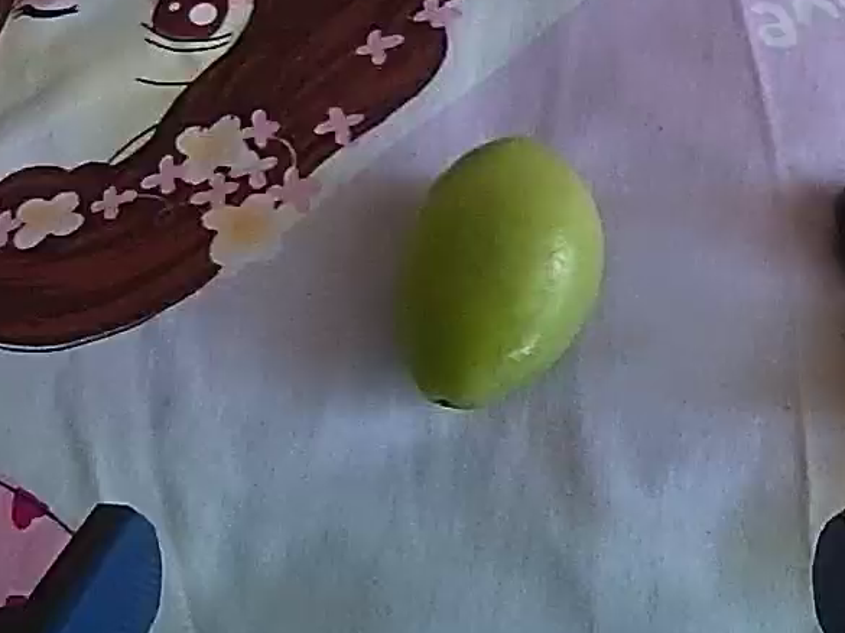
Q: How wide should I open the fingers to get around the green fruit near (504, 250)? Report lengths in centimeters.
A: 3.7 cm.
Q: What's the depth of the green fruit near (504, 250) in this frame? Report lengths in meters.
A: 0.160 m.
